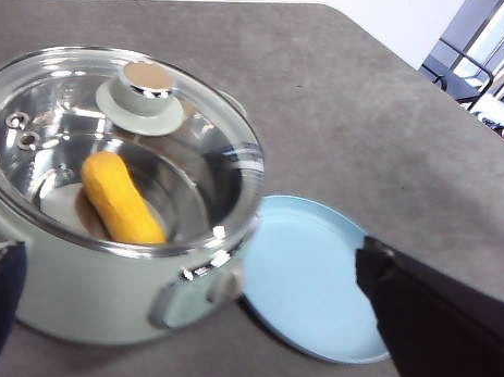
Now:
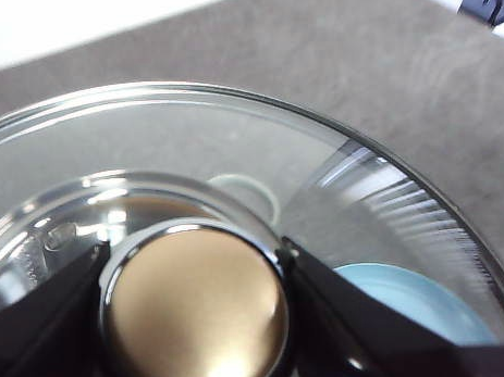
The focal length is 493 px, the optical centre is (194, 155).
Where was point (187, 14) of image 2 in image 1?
[188, 4]
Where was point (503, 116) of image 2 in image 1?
[426, 140]
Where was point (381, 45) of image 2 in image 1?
[342, 68]
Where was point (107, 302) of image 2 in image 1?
moved
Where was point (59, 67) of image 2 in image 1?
[71, 9]
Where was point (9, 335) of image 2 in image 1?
on the gripper
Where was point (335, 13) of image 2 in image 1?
[310, 37]
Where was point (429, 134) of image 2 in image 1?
[367, 136]
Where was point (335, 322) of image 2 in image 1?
on the gripper
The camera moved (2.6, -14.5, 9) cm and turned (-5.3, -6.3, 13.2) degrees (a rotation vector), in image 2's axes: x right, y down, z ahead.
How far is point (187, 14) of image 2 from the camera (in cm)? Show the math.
Same point in image 1: (188, 4)
Lens distortion: small
Without the rotation = (188, 4) rotated by (5.3, 6.3, -13.2) degrees = (202, -48)
Parallax in y = -48 - 14 = -62 px
Pixels from centre = -48 - 155 = -203 px
Depth = (focal length * move down - pixels from centre * move ahead) / parallax = (493 * (-14.5) - (-203) * 9) / (-62) = (-7148.5 - (-1827)) / (-62) = -5321.5 / (-62) = 85.8 cm
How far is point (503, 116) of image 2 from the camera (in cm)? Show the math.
Same point in image 1: (426, 140)
Lens distortion: small
Without the rotation = (426, 140) rotated by (5.3, 6.3, -13.2) degrees = (483, 29)
Parallax in y = 29 - 116 = -87 px
Pixels from centre = 29 - 155 = -126 px
Depth = (focal length * move down - pixels from centre * move ahead) / parallax = (493 * (-14.5) - (-126) * 9) / (-87) = (-7148.5 - (-1134)) / (-87) = -6014.5 / (-87) = 69.1 cm
